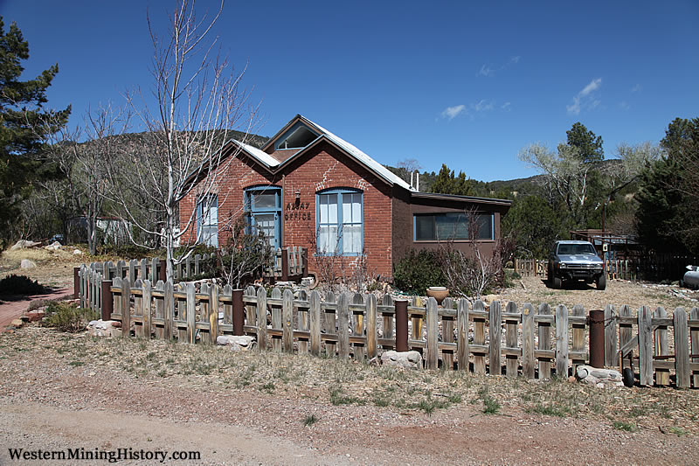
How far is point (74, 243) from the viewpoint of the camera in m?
30.2

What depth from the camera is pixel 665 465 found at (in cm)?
384

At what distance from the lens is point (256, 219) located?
58.4ft

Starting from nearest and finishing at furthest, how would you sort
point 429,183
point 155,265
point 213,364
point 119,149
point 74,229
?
1. point 213,364
2. point 155,265
3. point 119,149
4. point 74,229
5. point 429,183

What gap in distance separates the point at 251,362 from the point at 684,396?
5.42m

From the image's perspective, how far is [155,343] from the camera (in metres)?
7.84

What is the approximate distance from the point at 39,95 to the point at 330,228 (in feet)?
41.7

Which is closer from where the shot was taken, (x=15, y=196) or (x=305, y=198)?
(x=15, y=196)

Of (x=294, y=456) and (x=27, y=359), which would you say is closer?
(x=294, y=456)

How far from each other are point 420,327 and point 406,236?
35.4 feet

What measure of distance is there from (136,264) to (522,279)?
16261mm

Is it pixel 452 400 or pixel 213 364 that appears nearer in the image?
pixel 452 400

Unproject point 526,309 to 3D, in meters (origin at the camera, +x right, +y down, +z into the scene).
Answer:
(2.25, 0.98, 6.16)

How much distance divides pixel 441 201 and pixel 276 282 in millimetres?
6573

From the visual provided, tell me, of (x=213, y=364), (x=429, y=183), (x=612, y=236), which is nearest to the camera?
(x=213, y=364)

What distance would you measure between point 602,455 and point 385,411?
198 cm

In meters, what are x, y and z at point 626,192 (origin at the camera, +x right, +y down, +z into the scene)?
(36.10, -5.23, 62.97)

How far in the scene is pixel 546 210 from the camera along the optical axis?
2922cm

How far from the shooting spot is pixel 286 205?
17406 mm

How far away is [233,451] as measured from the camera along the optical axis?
398cm

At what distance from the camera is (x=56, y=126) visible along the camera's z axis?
69.1 feet

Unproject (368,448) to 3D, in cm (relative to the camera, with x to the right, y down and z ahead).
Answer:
(16, 181, 406)

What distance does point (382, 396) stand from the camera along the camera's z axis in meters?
5.43
